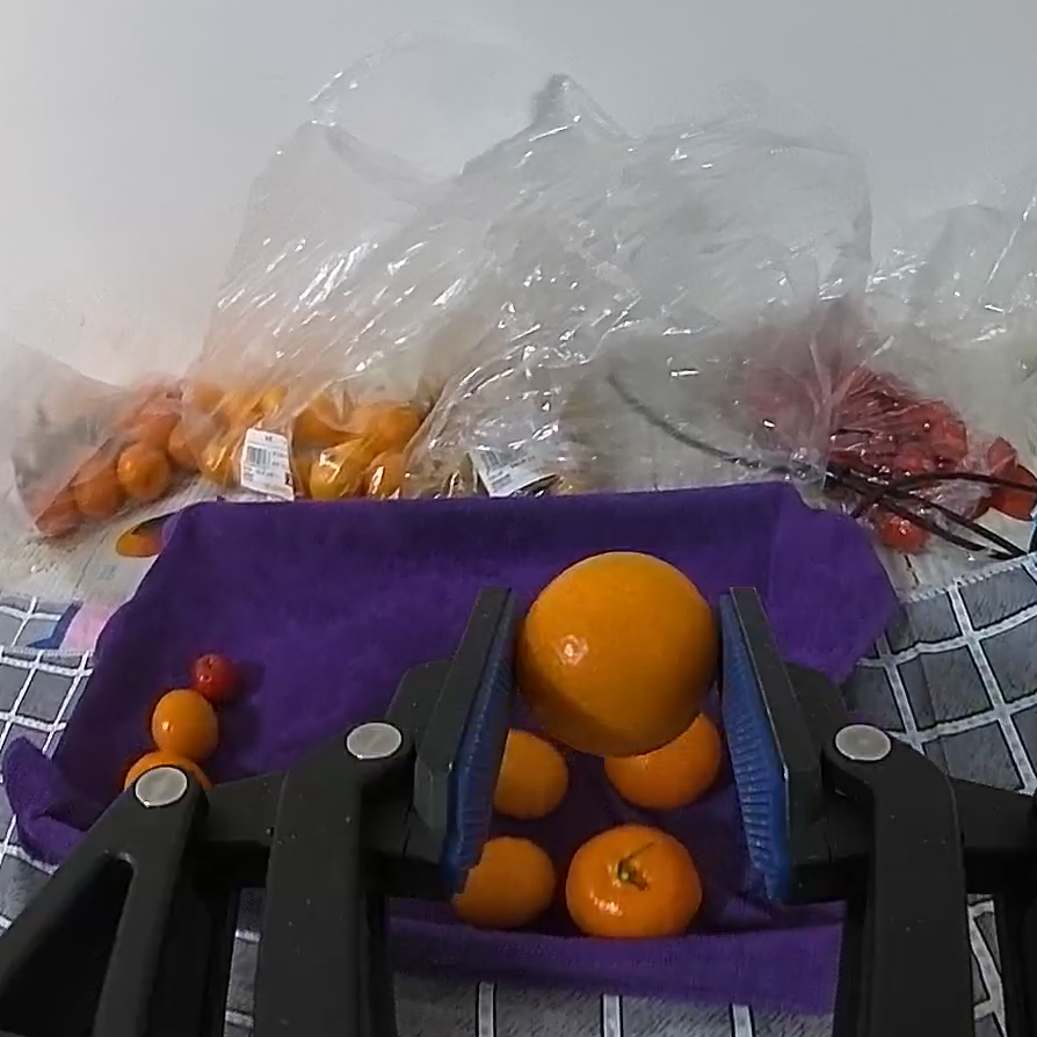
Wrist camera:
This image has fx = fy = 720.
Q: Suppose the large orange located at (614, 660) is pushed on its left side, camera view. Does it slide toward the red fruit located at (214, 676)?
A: no
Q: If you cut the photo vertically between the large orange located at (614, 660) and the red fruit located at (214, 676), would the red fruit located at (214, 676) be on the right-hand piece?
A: no
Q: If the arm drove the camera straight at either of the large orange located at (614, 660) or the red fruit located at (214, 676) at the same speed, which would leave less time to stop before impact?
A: the large orange
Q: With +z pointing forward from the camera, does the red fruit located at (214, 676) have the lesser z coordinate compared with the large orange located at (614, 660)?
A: no
